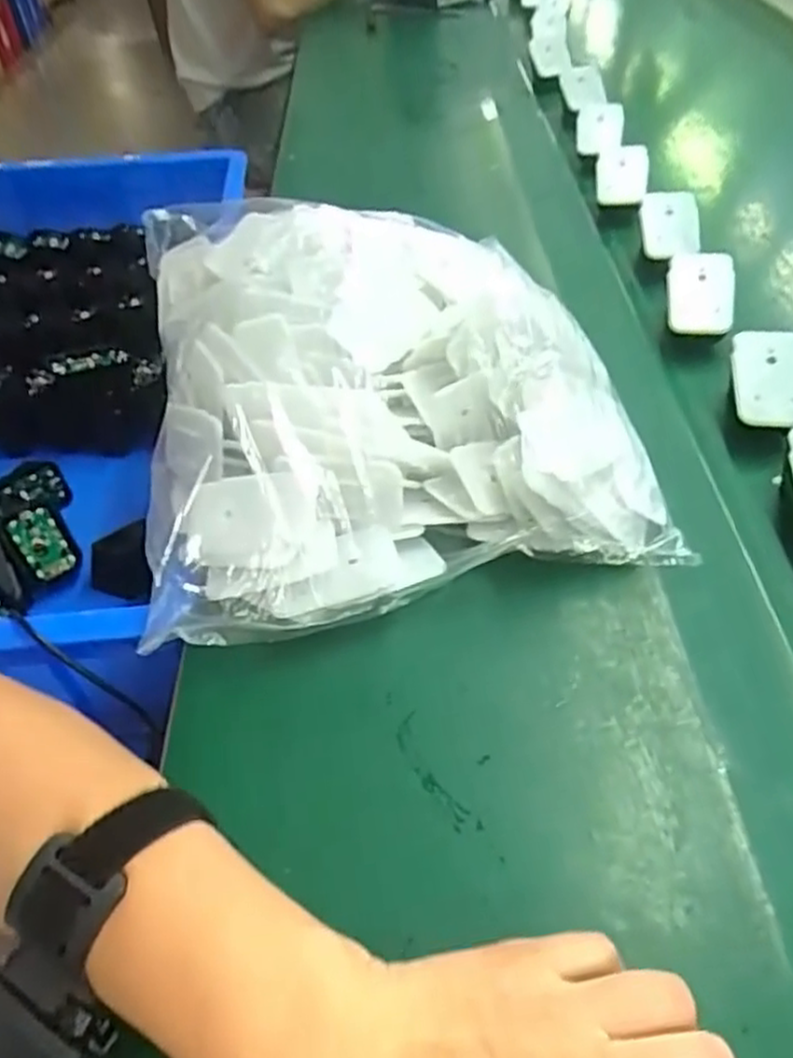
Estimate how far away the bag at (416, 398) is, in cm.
46.9
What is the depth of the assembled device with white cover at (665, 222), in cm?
59.4
